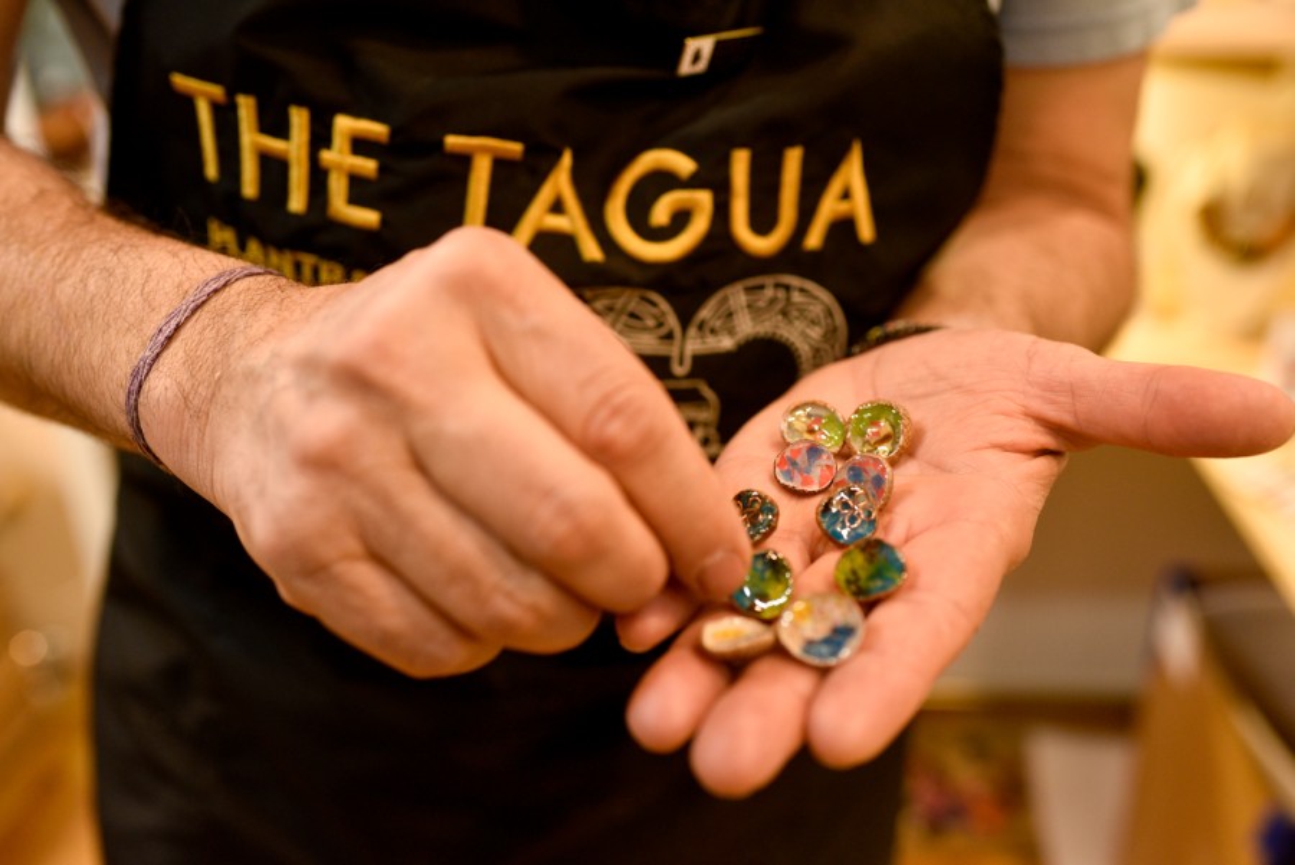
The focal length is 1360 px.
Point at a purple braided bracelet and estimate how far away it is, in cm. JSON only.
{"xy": [166, 338], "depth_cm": 30.5}
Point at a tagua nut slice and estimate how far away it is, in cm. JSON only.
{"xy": [822, 629], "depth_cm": 30.6}
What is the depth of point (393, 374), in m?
0.264
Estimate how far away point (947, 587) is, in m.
0.305
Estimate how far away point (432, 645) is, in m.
0.282
